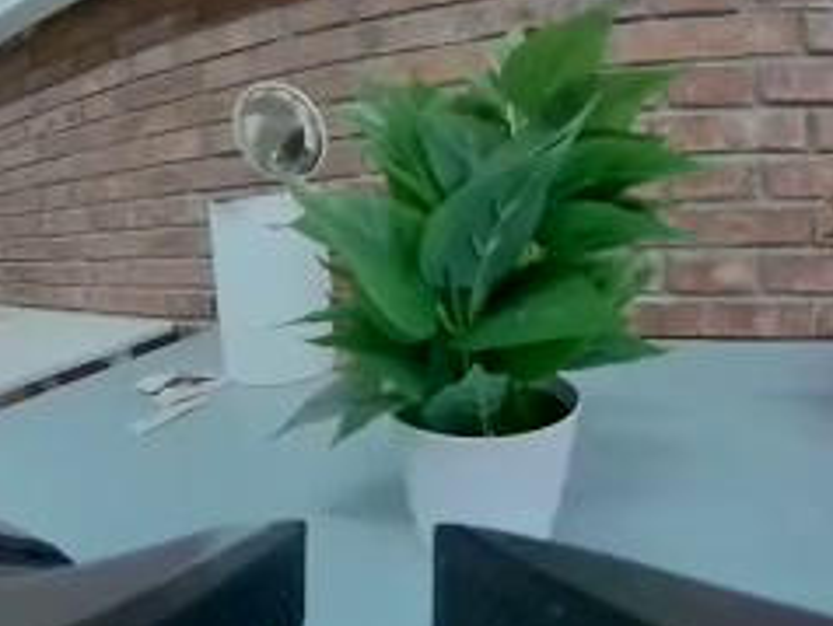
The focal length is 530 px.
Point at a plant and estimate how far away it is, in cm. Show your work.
Location: (488, 274)
Edges: (298, 221), (666, 226)
Apparent span = √((666 − 298)² + (226 − 221)²) = 368 px
Real span ≈ 15.5 cm
Depth = focal length × real span / apparent span = 530 × 15.5 / 368 = 22.3 cm
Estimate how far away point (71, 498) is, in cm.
35.8
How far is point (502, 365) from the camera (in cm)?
22.8
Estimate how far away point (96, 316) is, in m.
1.052
